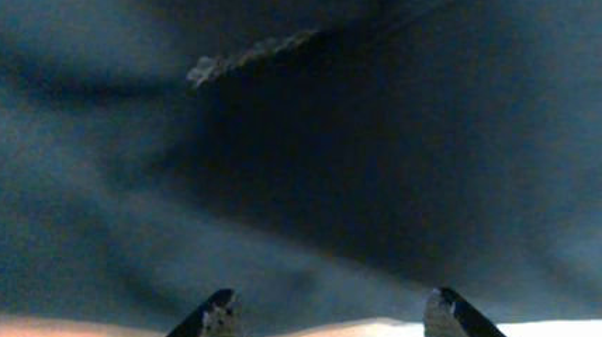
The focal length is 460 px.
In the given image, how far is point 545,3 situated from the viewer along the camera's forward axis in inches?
4.79

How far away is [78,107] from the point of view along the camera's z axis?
16.3 cm

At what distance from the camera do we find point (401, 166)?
14.2 cm

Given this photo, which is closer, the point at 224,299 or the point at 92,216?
the point at 224,299

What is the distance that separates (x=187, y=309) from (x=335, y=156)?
0.261ft

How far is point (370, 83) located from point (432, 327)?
76 mm

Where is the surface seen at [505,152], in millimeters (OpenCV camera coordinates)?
(62, -5, 134)

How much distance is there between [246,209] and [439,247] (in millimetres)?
64

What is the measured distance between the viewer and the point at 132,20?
0.15 m

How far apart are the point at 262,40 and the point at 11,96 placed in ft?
0.31

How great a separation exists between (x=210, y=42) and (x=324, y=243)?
0.07m

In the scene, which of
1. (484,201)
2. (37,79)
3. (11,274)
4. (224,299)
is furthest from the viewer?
(11,274)

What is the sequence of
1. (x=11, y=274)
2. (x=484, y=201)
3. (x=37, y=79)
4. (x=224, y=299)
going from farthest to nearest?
(x=11, y=274), (x=37, y=79), (x=484, y=201), (x=224, y=299)

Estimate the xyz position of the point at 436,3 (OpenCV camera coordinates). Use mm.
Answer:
(39, -48, 128)

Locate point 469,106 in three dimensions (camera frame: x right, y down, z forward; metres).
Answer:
(0.051, -0.019, 0.133)

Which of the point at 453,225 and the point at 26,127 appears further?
the point at 26,127

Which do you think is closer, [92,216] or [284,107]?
[284,107]

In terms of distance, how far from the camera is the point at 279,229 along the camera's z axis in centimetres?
15.4

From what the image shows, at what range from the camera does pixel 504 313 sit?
0.14 m

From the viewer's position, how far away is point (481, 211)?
139 millimetres

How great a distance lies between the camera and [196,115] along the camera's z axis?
15.3cm

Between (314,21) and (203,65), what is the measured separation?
0.129 ft

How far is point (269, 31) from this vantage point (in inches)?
5.56
